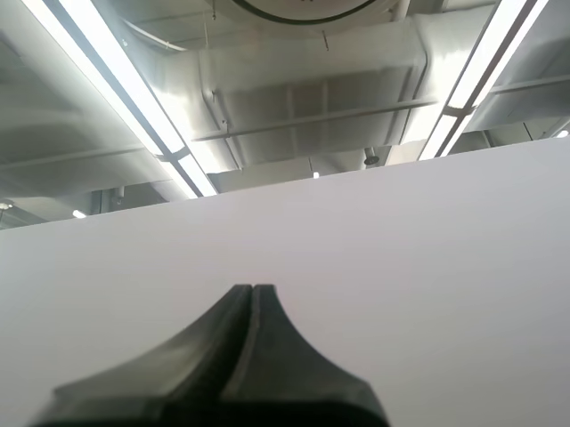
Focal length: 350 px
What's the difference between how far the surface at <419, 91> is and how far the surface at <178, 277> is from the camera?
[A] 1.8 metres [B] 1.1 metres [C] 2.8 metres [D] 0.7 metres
[A]
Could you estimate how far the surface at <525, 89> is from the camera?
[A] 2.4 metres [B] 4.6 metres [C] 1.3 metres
[A]
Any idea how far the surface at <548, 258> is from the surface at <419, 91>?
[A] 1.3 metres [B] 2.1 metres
[B]
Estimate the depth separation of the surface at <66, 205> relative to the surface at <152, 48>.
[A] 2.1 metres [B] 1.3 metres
[B]
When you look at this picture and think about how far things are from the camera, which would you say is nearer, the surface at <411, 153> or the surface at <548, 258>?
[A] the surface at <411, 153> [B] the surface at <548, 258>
[B]
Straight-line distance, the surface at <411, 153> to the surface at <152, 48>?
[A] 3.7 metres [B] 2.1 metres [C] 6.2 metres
[B]
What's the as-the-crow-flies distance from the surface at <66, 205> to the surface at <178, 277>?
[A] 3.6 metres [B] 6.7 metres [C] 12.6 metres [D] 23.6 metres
[A]
